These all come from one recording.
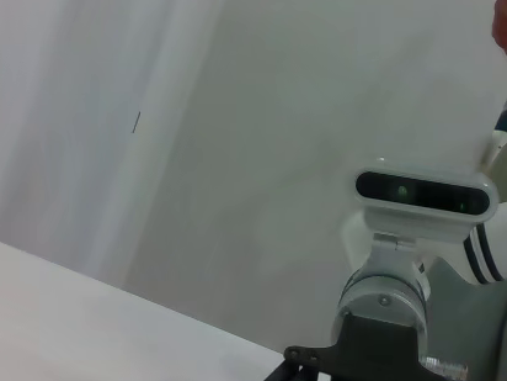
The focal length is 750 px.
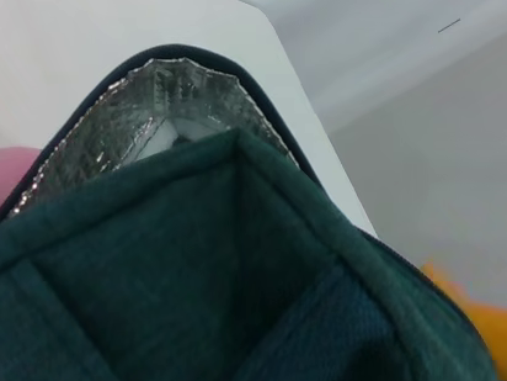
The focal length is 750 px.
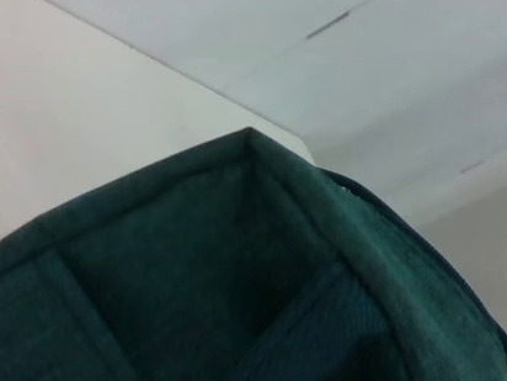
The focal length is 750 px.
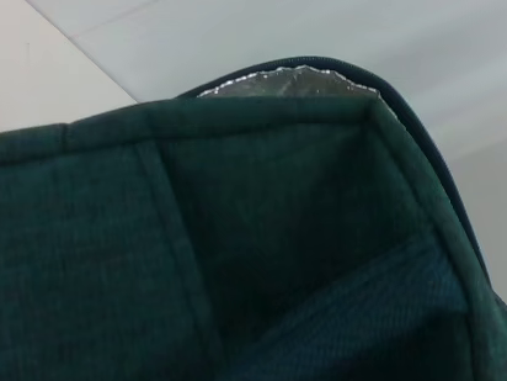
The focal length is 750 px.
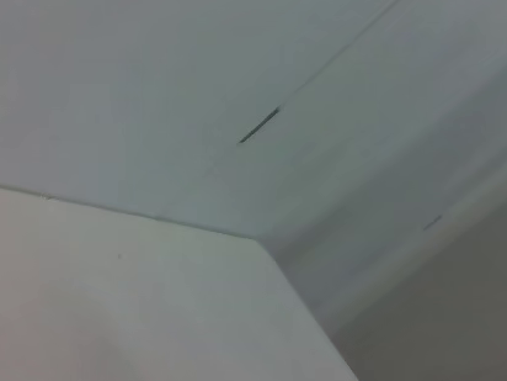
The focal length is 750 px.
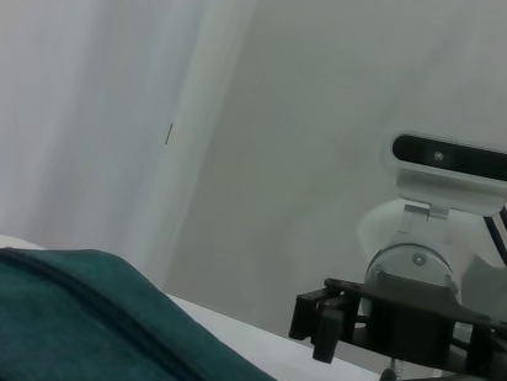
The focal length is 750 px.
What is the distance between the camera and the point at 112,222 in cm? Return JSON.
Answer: {"answer_cm": 123}
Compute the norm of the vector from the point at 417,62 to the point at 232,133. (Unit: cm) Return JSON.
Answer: {"answer_cm": 43}
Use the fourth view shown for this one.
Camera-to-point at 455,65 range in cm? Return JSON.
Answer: {"answer_cm": 101}
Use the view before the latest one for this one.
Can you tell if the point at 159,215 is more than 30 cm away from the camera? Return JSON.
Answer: {"answer": true}
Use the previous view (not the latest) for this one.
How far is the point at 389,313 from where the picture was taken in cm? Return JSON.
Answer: {"answer_cm": 153}
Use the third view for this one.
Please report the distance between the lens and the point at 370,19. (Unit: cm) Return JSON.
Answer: {"answer_cm": 67}
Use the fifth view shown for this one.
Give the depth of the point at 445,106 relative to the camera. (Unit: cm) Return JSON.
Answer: {"answer_cm": 81}
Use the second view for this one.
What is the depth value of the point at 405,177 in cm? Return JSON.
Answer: {"answer_cm": 158}
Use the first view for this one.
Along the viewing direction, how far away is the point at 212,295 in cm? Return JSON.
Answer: {"answer_cm": 167}
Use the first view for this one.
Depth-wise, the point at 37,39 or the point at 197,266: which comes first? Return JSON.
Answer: {"answer": "point at 37,39"}
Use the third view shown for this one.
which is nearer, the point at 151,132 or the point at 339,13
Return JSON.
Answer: {"answer": "point at 151,132"}
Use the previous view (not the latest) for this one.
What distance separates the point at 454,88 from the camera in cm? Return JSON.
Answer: {"answer_cm": 78}
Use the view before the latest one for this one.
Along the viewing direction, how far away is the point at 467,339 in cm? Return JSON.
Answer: {"answer_cm": 149}
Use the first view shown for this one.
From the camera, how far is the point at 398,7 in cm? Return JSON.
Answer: {"answer_cm": 159}
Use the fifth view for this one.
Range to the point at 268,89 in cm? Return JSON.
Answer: {"answer_cm": 56}
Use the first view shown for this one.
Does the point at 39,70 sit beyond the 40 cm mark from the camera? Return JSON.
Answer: {"answer": true}
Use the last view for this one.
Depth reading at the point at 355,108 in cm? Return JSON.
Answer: {"answer_cm": 163}
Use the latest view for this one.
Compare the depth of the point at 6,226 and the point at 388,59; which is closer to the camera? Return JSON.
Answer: {"answer": "point at 6,226"}
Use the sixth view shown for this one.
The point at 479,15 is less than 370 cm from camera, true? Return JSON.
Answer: {"answer": true}
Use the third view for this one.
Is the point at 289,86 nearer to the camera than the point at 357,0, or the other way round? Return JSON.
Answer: {"answer": "point at 357,0"}
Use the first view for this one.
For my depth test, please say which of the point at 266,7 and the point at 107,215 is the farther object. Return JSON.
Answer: {"answer": "point at 266,7"}
